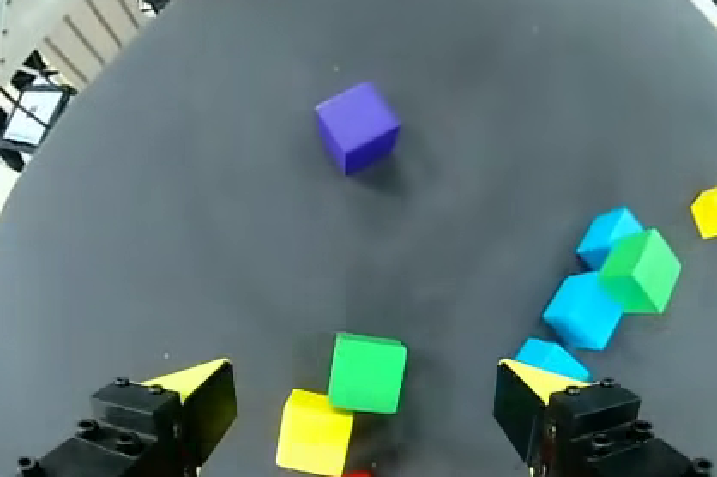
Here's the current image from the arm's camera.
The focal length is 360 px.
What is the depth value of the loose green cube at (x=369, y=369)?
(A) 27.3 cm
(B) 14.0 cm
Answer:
(B)
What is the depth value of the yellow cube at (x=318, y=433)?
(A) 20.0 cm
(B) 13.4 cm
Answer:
(B)
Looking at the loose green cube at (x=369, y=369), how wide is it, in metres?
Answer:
0.030 m
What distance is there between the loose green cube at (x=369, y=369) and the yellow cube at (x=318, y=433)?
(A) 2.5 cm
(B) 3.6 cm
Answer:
(B)
